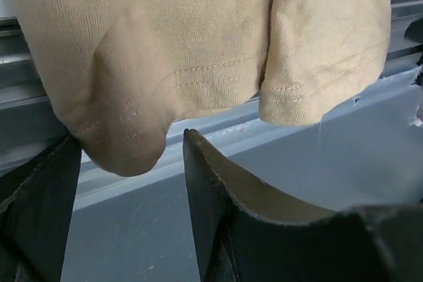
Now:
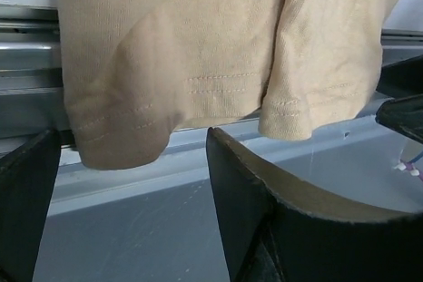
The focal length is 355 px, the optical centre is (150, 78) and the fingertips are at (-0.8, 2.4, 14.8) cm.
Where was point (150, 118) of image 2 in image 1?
[139, 125]
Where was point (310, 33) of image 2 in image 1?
[311, 9]
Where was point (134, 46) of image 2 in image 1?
[112, 50]
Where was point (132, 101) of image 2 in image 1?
[118, 109]
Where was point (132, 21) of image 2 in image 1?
[100, 25]
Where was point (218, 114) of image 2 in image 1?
[211, 105]
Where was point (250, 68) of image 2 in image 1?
[242, 54]
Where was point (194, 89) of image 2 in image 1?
[182, 82]
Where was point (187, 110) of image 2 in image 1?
[178, 105]
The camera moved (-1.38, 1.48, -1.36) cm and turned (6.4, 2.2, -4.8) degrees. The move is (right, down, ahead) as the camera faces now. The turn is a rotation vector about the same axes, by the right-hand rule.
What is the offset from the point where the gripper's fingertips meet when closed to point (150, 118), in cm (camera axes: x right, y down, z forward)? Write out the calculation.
In image 1: (139, 125)
Lens distortion: small
Corrected for the turn = (139, 125) rotated by (-6.4, -2.2, 4.8) degrees = (119, 165)
Parallax in y = 165 - 118 = 47 px
Pixels from centre = 165 - 78 = 87 px
Depth = (focal length · move down - pixels from centre · move ahead) / parallax = (355 · 1.48 - 87 · (-1.36)) / 47 = (525.4 - (-118.32)) / 47 = 643.72 / 47 = 13.7 cm
Right of the camera = (x - centre x) · depth / focal length = (150 - 150) · 13.7 / 355 = 0.0 cm
Down from the camera = (y - centre y) · depth / focal length = (118 - 78) · 13.7 / 355 = 1.5 cm
Offset = (right, down, depth) - fingertips = (0.0, 1.5, 13.7) - (-0.8, 2.4, 14.8) = (0.8, -0.9, -1.1) cm
Between the fingers? maybe
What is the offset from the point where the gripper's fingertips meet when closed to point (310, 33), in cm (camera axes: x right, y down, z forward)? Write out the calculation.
In image 1: (311, 9)
Lens distortion: small
Corrected for the turn = (311, 9) rotated by (-6.4, -2.2, 4.8) degrees = (296, 63)
Parallax in y = 63 - 33 = 30 px
Pixels from centre = 63 - 78 = -15 px
Depth = (focal length · move down - pixels from centre · move ahead) / parallax = (355 · 1.48 - (-15) · (-1.36)) / 30 = (525.4 - 20.4) / 30 = 505 / 30 = 16.8 cm
Right of the camera = (x - centre x) · depth / focal length = (310 - 150) · 16.8 / 355 = 7.6 cm
Down from the camera = (y - centre y) · depth / focal length = (33 - 78) · 16.8 / 355 = -2.1 cm
Offset = (right, down, depth) - fingertips = (7.6, -2.1, 16.8) - (-0.8, 2.4, 14.8) = (8.4, -4.5, 2.0) cm
Between the fingers? no
